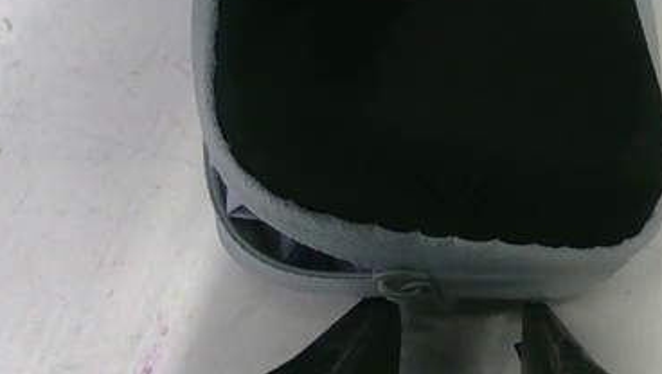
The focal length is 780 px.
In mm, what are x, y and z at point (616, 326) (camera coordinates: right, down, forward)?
(55, 27, 143)

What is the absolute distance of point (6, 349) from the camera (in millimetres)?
177

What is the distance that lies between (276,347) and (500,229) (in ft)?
0.21

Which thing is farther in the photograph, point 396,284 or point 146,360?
point 146,360

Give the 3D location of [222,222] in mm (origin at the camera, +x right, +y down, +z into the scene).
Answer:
(-21, 7, 167)

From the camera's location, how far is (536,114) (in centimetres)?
11.4

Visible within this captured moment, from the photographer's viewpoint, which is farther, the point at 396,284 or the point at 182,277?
the point at 182,277

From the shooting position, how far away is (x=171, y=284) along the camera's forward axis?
173 mm

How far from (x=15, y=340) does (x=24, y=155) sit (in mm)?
44

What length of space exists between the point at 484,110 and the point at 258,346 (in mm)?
75

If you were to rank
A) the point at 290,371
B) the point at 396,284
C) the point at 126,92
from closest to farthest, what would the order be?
the point at 290,371 → the point at 396,284 → the point at 126,92

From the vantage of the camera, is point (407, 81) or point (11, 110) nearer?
point (407, 81)

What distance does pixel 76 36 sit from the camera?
206 millimetres

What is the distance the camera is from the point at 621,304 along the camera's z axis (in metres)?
0.14

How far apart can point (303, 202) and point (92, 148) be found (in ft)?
0.30

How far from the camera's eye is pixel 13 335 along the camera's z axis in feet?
0.58

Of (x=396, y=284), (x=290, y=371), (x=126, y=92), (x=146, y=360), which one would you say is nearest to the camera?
(x=290, y=371)

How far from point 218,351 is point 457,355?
4.9cm

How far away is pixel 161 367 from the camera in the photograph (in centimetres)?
16.6

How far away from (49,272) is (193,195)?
0.04m

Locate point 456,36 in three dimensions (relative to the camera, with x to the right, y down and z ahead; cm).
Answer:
(1.9, -2.3, 11.7)

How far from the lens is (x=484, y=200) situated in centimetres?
11.3

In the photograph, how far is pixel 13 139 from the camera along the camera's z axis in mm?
198
